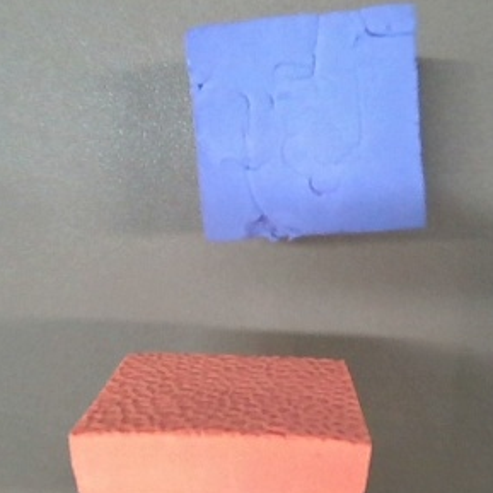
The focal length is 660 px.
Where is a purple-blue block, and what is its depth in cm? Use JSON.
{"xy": [306, 99], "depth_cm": 17.6}
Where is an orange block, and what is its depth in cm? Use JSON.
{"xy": [222, 466], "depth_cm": 13.0}
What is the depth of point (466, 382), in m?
0.244
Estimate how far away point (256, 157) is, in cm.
17.9
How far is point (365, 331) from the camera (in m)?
0.244
